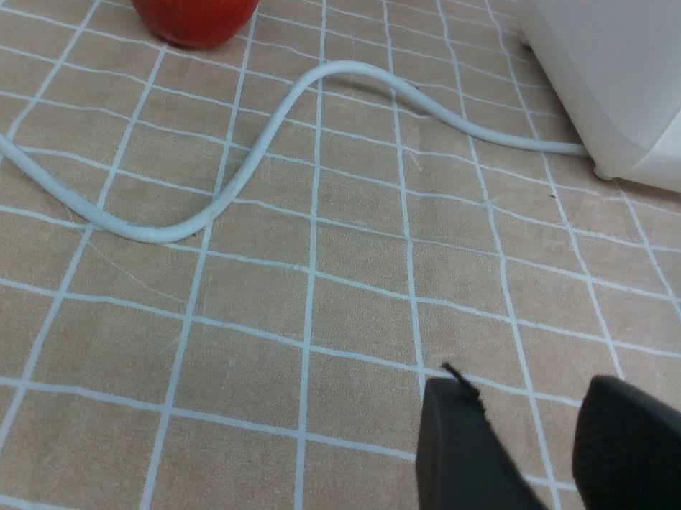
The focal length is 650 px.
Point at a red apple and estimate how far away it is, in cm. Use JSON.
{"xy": [194, 19], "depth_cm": 35.1}
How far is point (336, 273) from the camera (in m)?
0.278
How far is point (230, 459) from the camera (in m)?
0.206
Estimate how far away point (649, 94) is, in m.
0.356
